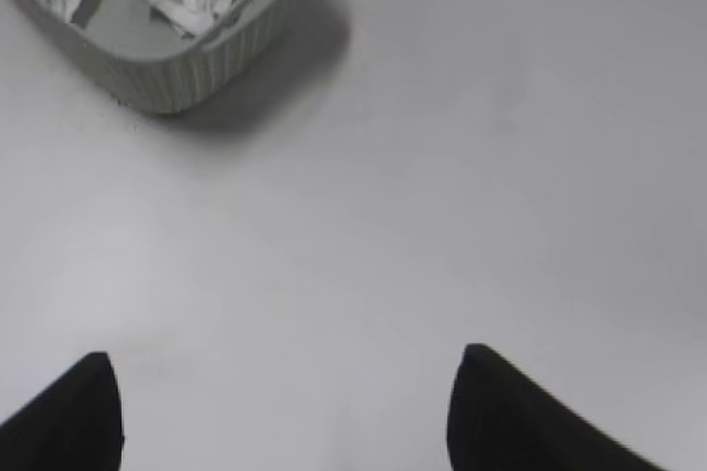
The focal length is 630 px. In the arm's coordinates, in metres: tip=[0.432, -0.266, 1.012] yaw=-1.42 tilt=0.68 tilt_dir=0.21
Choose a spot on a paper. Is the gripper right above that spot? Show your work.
Paper: at (188, 1)
Where the gripper would land: (301, 423)
Error right in the image ≈ -0.066 m
Error up in the image ≈ 0.247 m
Image right, in the arm's axes = (cos(yaw), sin(yaw)) = (cos(-1.42), sin(-1.42)) = (0.150, -0.989)
Image up, in the arm's axes = (-sin(yaw), cos(yaw)) = (0.989, 0.150)
Move = error right · image right + error up · image up = -0.066 · (0.150, -0.989) + 0.247 · (0.989, 0.150) = (0.234, 0.102) m
New position = tip + move = (0.432, -0.266) + (0.234, 0.102) = (0.666, -0.164) m
Distance to move = √(0.234² + 0.102²) = 0.255 m
Lined up (within 0.02 m)? 0.255 ≥ 0.02, so no
